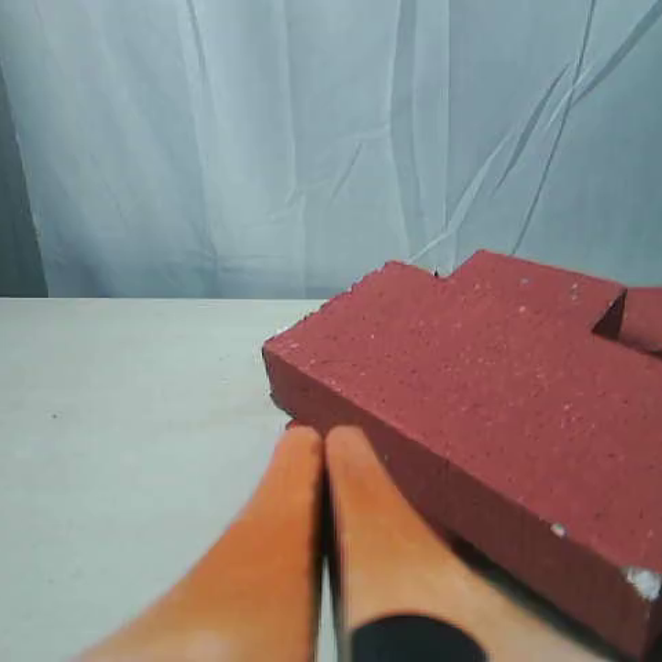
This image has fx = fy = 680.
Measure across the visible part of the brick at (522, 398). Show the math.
Actual size ≈ 13.2 cm
Edges: (438, 523), (574, 322)
Size in pixels = √((574 − 438)² + (523 − 322)²) = 243 px
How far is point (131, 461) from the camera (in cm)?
45.5
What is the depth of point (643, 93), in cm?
66.1
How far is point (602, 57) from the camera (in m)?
0.646
